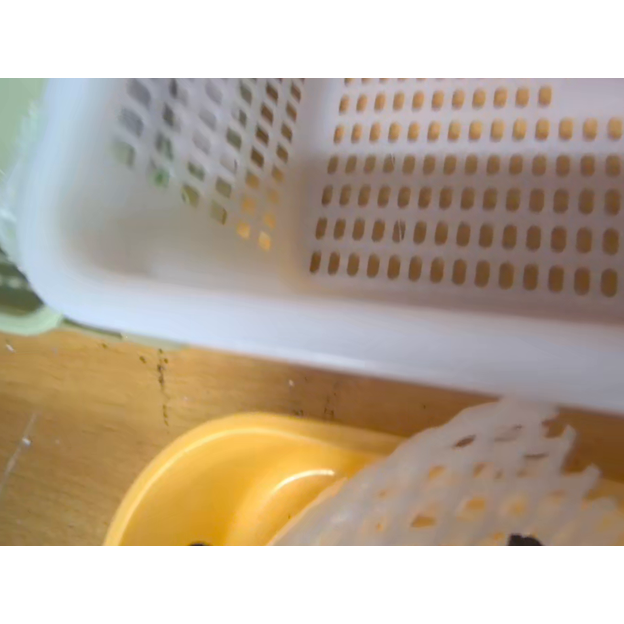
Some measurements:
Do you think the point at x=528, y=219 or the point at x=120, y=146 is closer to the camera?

point at x=120, y=146

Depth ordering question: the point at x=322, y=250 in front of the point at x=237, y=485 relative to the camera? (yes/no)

no

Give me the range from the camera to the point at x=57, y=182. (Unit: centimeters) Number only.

13.6

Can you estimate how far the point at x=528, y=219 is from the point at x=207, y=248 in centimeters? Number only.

13.1

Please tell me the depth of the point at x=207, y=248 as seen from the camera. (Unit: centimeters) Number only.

17.3

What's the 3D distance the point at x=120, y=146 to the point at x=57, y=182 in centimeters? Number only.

2.3

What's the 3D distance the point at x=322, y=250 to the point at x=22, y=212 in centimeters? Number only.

11.6

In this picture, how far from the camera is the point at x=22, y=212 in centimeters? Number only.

13.6

